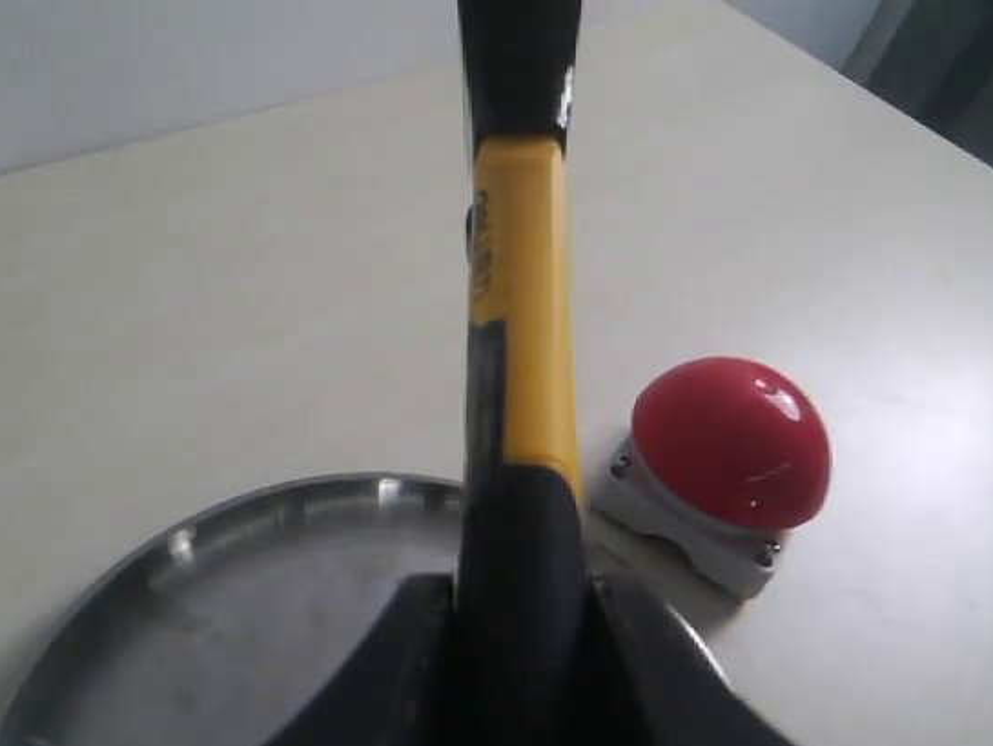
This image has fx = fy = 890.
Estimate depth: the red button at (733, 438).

It's 37 centimetres away.

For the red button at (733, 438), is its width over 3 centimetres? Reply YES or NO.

YES

